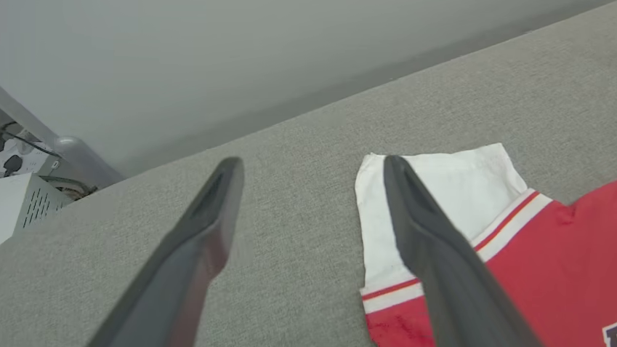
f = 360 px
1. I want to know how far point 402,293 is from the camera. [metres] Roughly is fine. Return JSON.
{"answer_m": 0.26}
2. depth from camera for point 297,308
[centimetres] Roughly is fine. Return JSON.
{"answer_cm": 27}
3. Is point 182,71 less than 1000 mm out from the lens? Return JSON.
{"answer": true}
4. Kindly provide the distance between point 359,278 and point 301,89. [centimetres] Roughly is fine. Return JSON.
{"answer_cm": 40}
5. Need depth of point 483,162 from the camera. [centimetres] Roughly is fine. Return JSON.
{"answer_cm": 31}
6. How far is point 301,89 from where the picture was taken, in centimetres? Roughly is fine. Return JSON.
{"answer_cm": 60}
